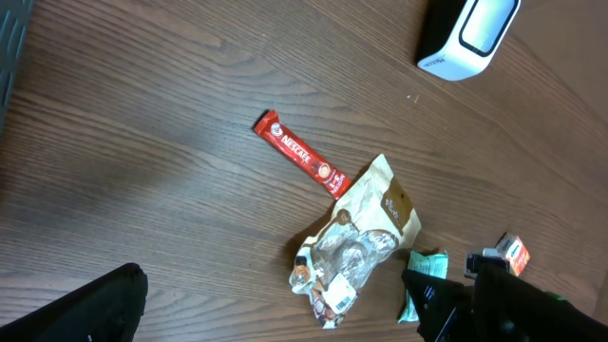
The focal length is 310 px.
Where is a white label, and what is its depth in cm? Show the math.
Location: (340, 294)
Edges: (329, 305), (350, 284)
Size in pixels = sqrt((350 - 329)^2 + (305 - 284)^2) = 30 px
True size: about 3.9 cm
Depth = focal length * true size / size in pixels = 310 * 3.9 / 30 = 40.3 cm
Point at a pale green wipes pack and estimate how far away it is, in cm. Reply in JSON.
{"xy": [429, 265], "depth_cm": 49.5}
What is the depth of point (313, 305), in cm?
40.9
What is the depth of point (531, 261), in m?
0.676
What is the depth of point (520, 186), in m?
0.620
